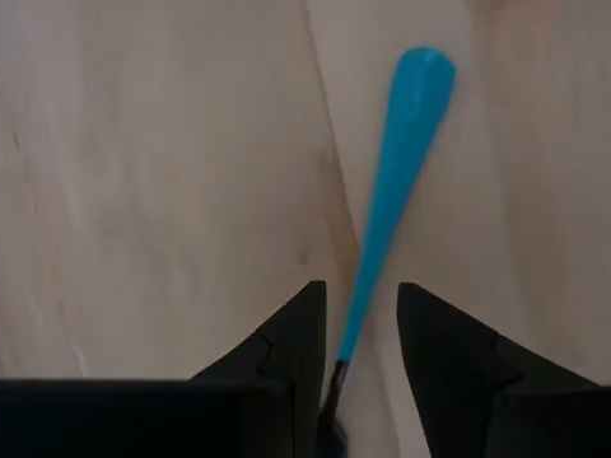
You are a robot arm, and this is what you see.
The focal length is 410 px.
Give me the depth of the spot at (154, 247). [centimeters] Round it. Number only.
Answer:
14
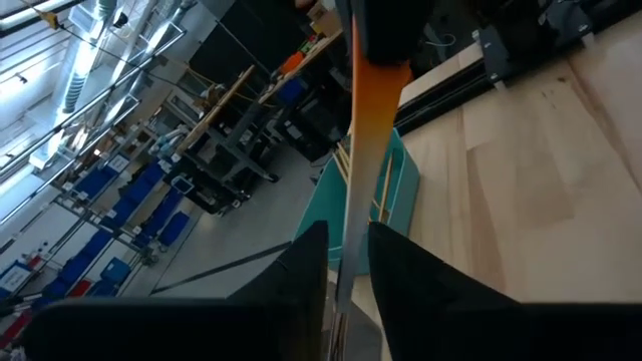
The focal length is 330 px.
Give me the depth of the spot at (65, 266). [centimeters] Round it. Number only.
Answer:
446
